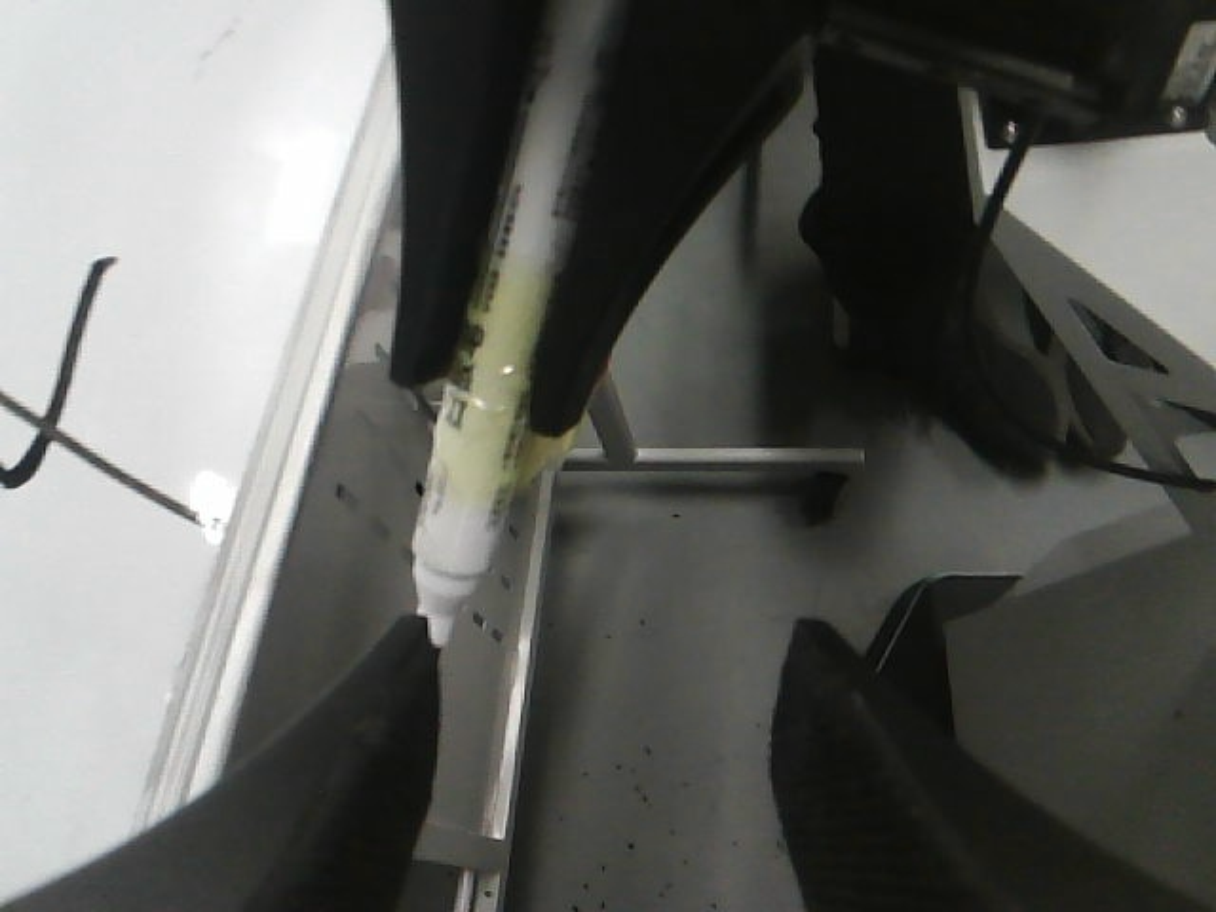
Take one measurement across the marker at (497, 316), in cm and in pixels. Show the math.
Physical span ≈ 1.2 cm
Edges: (468, 310), (540, 325)
Span in pixels = √((540 - 468)² + (325 - 310)²) = 74 px
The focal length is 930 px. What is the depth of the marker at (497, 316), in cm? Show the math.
Distance = focal length · physical span / span in pixels = 930 · 1.2 / 74 = 15.1 cm
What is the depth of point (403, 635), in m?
0.102
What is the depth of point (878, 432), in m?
1.189
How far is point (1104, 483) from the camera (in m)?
1.107
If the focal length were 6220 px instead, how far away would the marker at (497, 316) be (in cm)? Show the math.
Distance = focal length · physical span / span in pixels = 6220 · 1.2 / 74 = 100.9 cm
